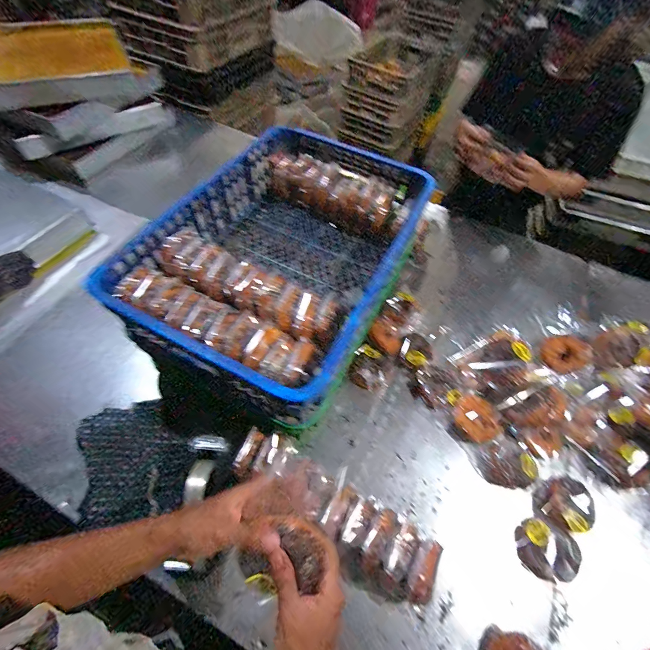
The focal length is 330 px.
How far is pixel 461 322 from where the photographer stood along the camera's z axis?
865 mm

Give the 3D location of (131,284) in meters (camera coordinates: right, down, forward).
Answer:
(-0.321, -0.067, 0.552)

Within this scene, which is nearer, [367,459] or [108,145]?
[367,459]

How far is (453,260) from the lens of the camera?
0.976m

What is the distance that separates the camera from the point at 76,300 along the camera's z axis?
2.629ft

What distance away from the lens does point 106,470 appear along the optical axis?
0.610 metres

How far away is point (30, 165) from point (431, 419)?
1290 millimetres

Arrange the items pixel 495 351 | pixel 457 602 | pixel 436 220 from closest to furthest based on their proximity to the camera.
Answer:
pixel 457 602 → pixel 495 351 → pixel 436 220

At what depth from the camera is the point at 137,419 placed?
0.664 meters

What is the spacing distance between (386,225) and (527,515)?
64.2 centimetres

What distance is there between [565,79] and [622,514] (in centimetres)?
100.3

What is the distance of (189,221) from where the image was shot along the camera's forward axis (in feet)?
2.075

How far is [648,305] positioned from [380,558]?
1145 millimetres

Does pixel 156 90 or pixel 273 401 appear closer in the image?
pixel 273 401

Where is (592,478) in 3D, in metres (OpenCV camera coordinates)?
(0.527, 0.303, 0.657)

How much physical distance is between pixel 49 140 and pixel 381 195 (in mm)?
937

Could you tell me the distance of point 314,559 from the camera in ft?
1.198

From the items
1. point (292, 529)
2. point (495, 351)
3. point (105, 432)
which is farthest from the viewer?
point (495, 351)

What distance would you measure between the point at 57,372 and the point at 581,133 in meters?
1.413

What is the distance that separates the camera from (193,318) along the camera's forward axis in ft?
1.805

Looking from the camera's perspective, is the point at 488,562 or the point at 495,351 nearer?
the point at 488,562

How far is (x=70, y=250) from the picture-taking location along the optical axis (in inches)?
33.38

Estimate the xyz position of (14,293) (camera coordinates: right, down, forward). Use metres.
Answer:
(-0.727, -0.074, 0.781)
